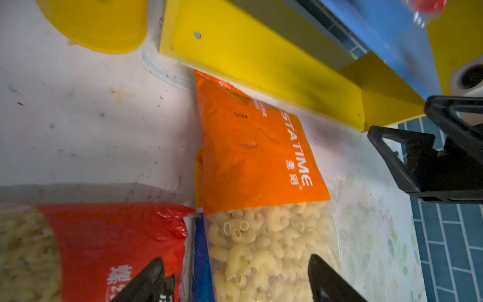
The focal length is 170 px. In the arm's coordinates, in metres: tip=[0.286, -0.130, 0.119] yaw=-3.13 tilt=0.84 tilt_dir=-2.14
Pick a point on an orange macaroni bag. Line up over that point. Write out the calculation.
Orange macaroni bag: pixel (259, 160)
Where the gripper would land: (188, 238)
Offset right in the image ~ 0.055 m
Offset up in the image ~ 0.069 m
Image right, in the arm's axes = (cos(yaw), sin(yaw)) = (cos(-3.13), sin(-3.13)) = (-1.000, -0.012)
Image up, in the arm's axes = (-sin(yaw), cos(yaw)) = (0.012, -1.000)
Move = offset right * image right + offset up * image up = 0.055 * (-1.000, -0.012) + 0.069 * (0.012, -1.000) = (-0.054, -0.070) m
New position = tip + move = (0.286, -0.130) + (-0.054, -0.070) = (0.232, -0.200) m
Length of the move = sqrt((-0.054)**2 + (-0.070)**2) = 0.088 m
Lined up already (within 0.02 m)? 0.088 >= 0.02, so no
